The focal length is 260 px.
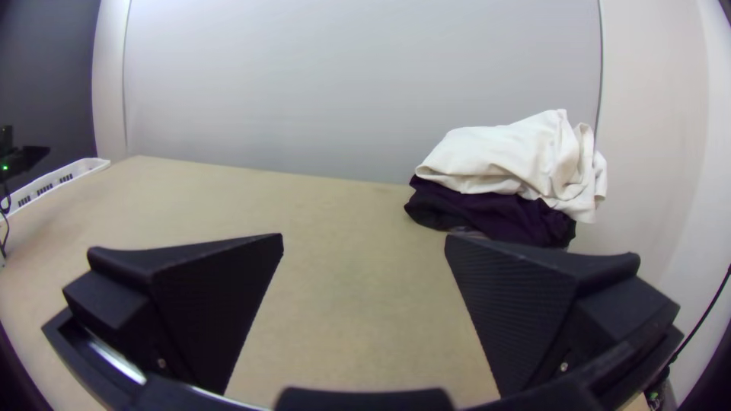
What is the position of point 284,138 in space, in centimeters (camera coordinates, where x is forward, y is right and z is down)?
(71.2, -23.1, -10.3)

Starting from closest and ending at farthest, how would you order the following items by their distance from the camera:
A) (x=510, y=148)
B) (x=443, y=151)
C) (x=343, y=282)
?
(x=343, y=282) < (x=510, y=148) < (x=443, y=151)

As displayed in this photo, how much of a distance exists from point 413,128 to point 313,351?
555mm

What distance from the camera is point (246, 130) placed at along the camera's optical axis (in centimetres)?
72.8

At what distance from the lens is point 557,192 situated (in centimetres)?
28.7

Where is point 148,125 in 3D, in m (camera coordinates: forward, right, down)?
(0.812, -0.929, -0.207)

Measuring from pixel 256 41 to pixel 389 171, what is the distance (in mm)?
538

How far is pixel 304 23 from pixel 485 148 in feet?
1.835

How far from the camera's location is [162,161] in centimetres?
63.4

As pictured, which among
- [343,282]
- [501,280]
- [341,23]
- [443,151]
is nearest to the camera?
[501,280]

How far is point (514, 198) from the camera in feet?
1.064

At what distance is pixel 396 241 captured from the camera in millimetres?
354

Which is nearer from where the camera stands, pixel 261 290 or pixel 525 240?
pixel 261 290

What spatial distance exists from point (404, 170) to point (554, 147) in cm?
41.9

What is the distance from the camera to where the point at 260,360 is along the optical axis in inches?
6.38

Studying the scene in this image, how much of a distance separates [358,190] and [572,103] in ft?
2.038

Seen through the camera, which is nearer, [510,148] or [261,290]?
[261,290]

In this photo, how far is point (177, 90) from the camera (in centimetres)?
73.6

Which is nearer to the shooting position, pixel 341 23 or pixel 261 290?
pixel 261 290

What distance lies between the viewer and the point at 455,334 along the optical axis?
200 mm

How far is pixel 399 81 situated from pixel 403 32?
0.129 m

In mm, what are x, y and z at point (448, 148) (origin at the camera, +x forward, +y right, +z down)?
(412, 135, -42)

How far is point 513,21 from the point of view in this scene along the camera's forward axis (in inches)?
19.74
